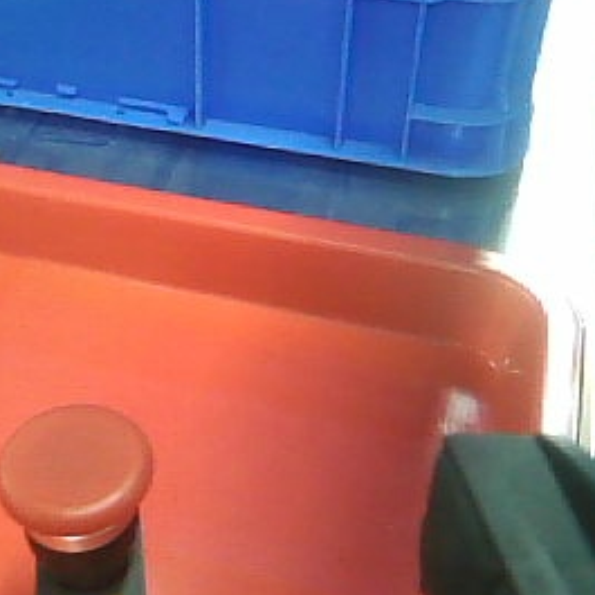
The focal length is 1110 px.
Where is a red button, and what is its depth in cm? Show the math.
Location: (77, 468)
Opposite edges: (24, 526), (128, 421)
Span in the image = sqrt((128 - 24)^2 + (526 - 421)^2) = 148 px
True span: about 3.6 cm
Distance from the camera = focal length * true span / span in the image = 1110 * 3.6 / 148 = 27.0 cm
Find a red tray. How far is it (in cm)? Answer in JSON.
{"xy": [297, 358], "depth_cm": 39.7}
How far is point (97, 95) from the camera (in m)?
0.52
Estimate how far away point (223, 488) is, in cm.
35.2
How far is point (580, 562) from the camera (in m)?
0.09
